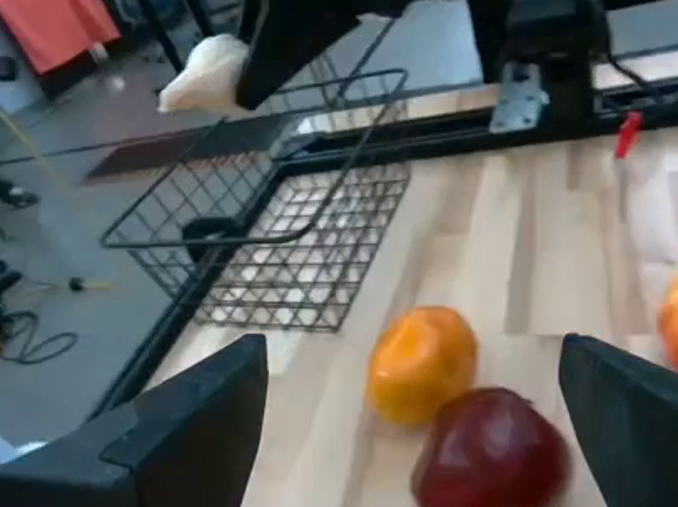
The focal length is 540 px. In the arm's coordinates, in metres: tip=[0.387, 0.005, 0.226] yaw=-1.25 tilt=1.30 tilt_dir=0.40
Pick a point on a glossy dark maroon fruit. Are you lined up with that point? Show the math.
Glossy dark maroon fruit: at (491, 461)
Going straight down, the gripper lands: below the picture
Gap right in the picture ≈ 0.005 m
Gap up in the picture ≈ 0.081 m
Picture right, in the arm's axes = (cos(yaw), sin(yaw)) = (cos(-1.25), sin(-1.25)) = (0.315, -0.949)
Picture up, in the arm's axes = (-sin(yaw), cos(yaw)) = (0.949, 0.315)
Move = gap right · picture right + gap up · picture up = 0.005 · (0.315, -0.949) + 0.081 · (0.949, 0.315) = (0.078, 0.021) m
Target = tip + move = (0.387, 0.005) + (0.078, 0.021) = (0.465, 0.026) m
Length of the move = √(0.078² + 0.021²) = 0.081 m
Lined up (within 0.02 m)? 0.081 ≥ 0.02, so no
